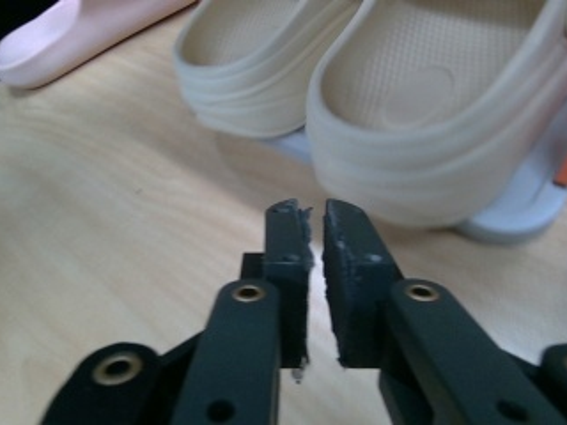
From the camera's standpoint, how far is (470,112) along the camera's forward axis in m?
0.124

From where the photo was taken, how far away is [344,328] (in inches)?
3.07

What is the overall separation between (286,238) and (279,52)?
0.125 m

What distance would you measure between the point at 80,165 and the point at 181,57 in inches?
5.43

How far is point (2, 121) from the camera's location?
1.179 feet

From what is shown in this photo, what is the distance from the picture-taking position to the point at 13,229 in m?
0.269

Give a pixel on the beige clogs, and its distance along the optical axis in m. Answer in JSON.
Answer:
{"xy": [427, 107], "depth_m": 0.161}

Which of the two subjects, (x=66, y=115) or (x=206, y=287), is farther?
(x=66, y=115)

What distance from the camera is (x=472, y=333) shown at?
0.195ft

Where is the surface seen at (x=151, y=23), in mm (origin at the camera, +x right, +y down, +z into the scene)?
(-126, -180, 365)

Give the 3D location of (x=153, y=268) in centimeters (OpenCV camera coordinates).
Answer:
(-7.2, 3.1, 21.3)

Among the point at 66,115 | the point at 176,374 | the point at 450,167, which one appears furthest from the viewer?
the point at 66,115

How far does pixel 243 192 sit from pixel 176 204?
4.4 centimetres

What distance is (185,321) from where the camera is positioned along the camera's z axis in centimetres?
18.9

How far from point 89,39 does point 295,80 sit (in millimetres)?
269

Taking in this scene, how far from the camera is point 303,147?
8.31 inches

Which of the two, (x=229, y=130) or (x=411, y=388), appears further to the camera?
(x=229, y=130)

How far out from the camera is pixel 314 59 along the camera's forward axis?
19.2 centimetres
